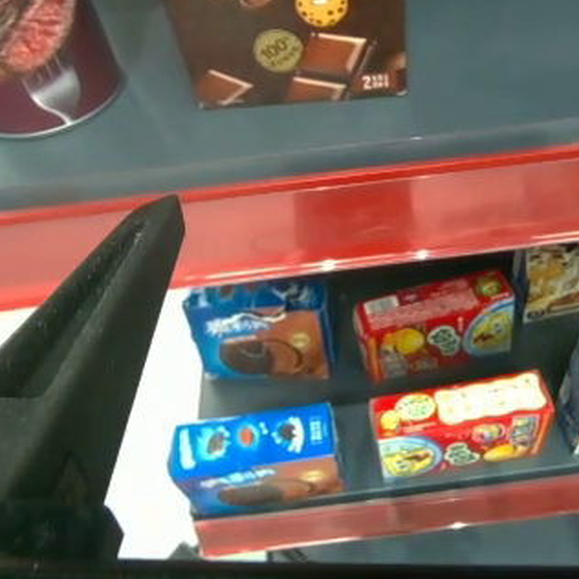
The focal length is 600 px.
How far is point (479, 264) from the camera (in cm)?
59.6
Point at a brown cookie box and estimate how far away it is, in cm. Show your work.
Pixel: (279, 48)
Endpoints: (169, 13), (403, 9)
Apparent size = sqrt((403 - 169)^2 + (13 - 9)^2) = 234 px
Physical size ≈ 8.6 cm
Depth = focal length * physical size / apparent size = 600 * 8.6 / 234 = 22.1 cm
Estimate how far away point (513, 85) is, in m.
0.256
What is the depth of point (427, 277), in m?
0.587
